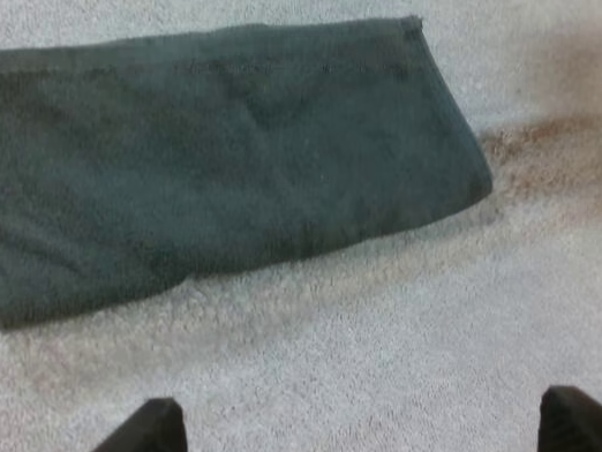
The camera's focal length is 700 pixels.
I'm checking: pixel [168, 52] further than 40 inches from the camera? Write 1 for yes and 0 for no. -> 0
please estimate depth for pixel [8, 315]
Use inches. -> 12.5
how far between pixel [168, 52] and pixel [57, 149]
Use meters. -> 0.086
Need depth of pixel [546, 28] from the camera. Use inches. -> 21.7
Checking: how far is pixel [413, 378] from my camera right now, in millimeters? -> 398
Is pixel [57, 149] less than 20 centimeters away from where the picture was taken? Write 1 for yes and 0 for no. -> 0
